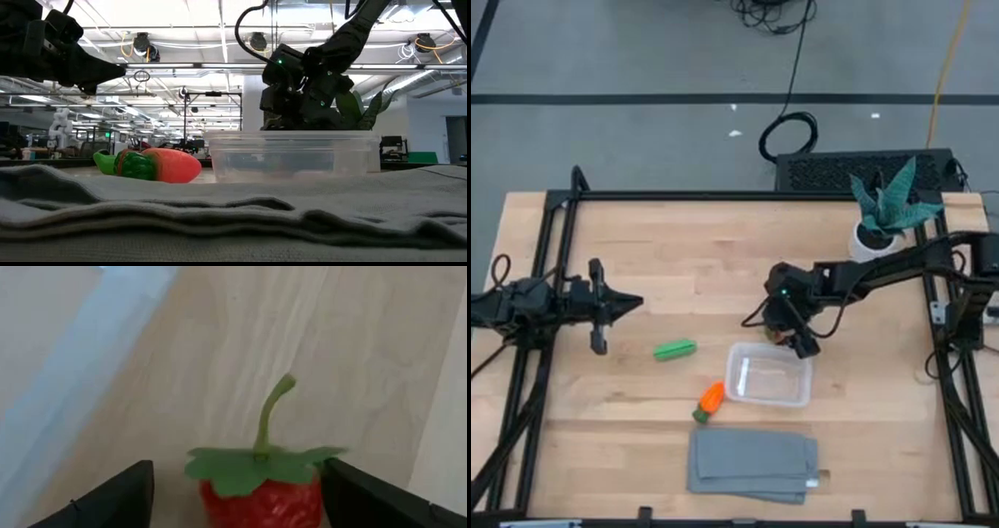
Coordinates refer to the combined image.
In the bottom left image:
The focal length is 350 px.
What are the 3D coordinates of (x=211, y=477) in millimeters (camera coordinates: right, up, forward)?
(-6, -20, 85)

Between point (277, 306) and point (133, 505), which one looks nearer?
point (133, 505)

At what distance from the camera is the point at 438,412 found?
4.59 inches

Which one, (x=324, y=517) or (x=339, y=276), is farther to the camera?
(x=339, y=276)

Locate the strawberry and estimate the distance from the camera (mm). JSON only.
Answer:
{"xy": [263, 509], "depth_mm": 85}

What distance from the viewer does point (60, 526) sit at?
0.06 metres

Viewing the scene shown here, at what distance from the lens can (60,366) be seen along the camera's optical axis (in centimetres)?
11.5

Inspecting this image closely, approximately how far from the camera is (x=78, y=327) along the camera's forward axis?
119 mm

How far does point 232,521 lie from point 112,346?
0.236 ft

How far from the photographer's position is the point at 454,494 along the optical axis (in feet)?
0.36

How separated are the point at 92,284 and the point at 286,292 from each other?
7.0 cm

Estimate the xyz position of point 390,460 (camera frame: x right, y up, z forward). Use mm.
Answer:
(49, -20, 112)

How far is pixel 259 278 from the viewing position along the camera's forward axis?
0.418 feet

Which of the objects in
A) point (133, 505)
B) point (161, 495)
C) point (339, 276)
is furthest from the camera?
point (339, 276)

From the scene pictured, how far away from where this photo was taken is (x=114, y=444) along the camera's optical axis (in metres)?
0.11

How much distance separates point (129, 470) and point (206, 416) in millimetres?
32

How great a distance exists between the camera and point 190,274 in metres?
0.13

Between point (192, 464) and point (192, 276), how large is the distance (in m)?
0.07
